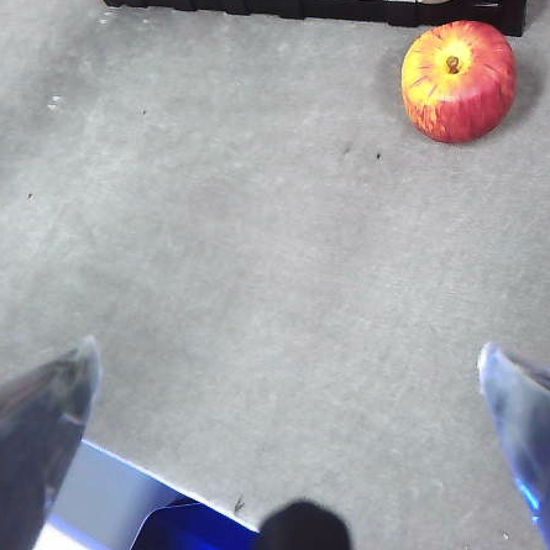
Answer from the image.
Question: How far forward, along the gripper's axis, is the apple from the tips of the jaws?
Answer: approx. 24.0 cm

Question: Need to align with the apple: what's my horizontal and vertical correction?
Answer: 10.0 cm right; 5.4 cm up

